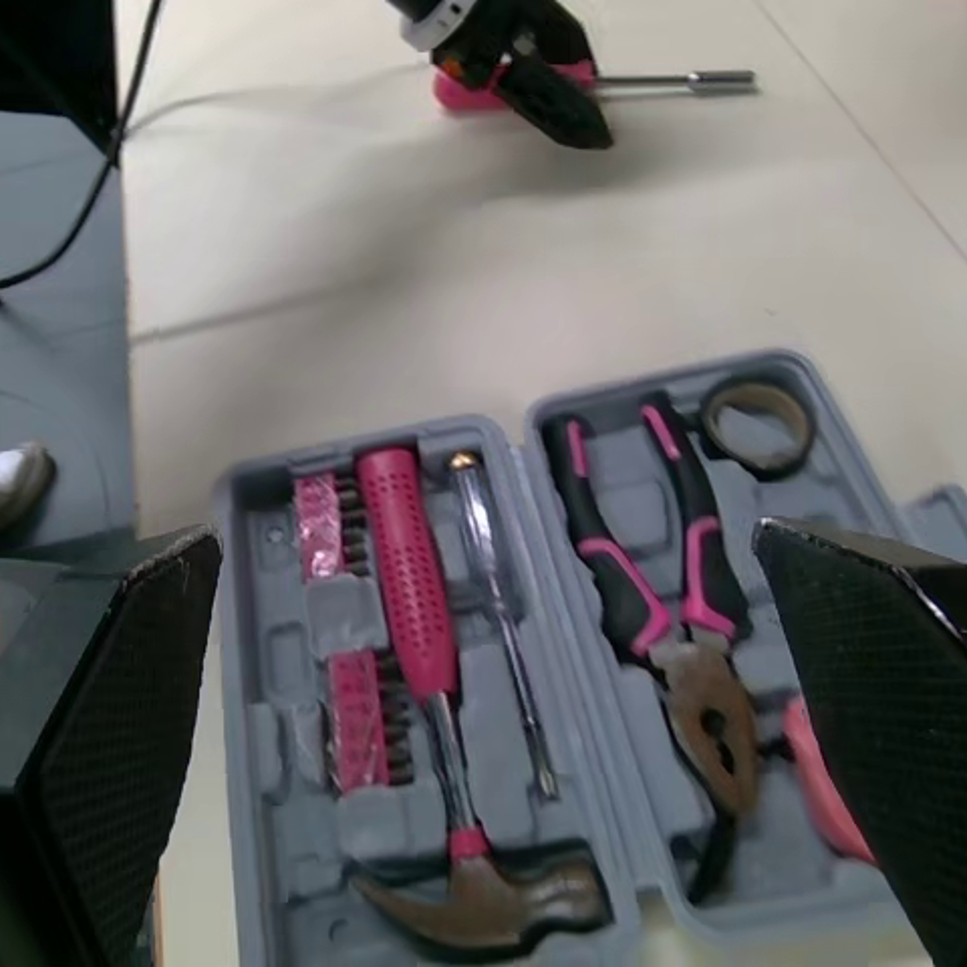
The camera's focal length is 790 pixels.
Query: If someone denied that the pink perforated handle is farther from the camera than the white shoe, would they be wrong or right?
Result: Right.
Query: Suppose I flip the picture like a mirror. Where does the white shoe land relative to the pink perforated handle: right or left?
Result: Right.
Query: Would a gripper entering from the left border of the photo reach the white shoe sooner than one entering from the right border?
Result: Yes.
Query: If the camera fired its flash, would the white shoe catch less of that light than the pink perforated handle?
Result: Yes.
